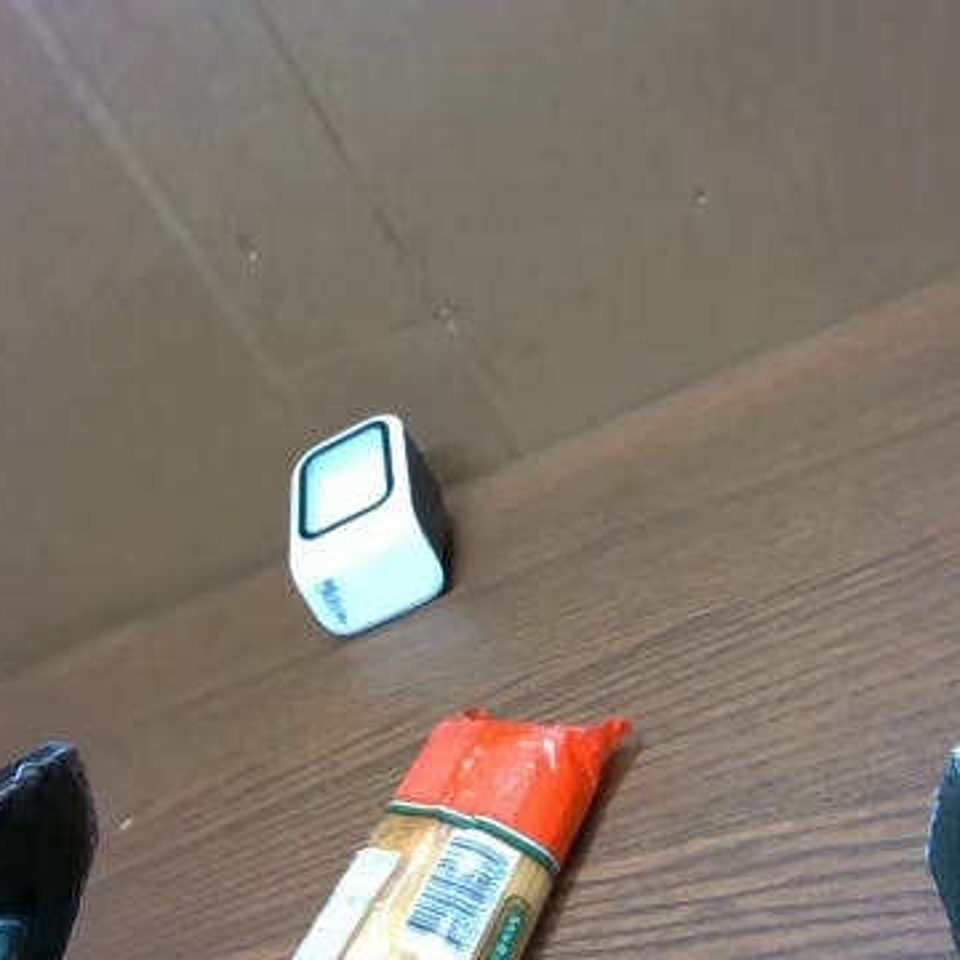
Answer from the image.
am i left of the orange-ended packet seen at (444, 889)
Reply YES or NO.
NO.
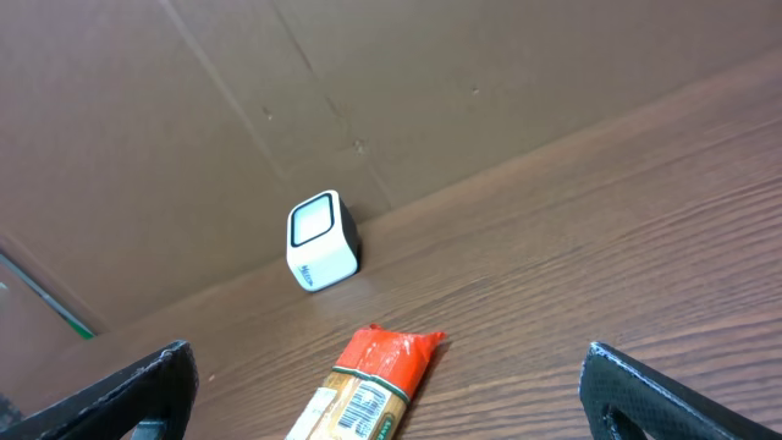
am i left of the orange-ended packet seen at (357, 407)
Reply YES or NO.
NO.
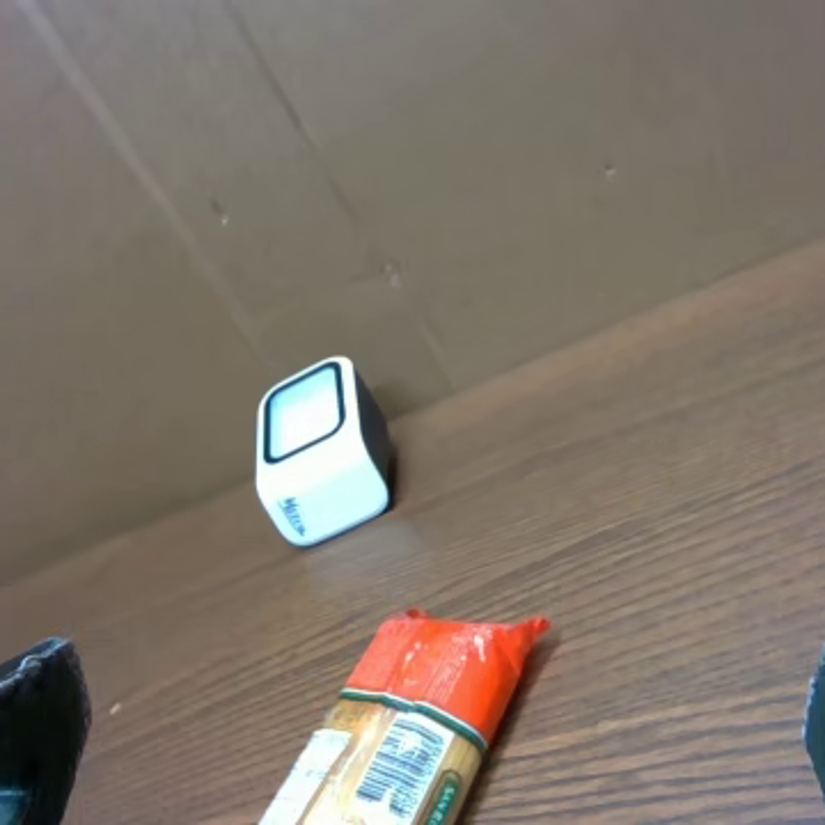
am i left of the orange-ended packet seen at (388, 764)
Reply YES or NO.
NO.
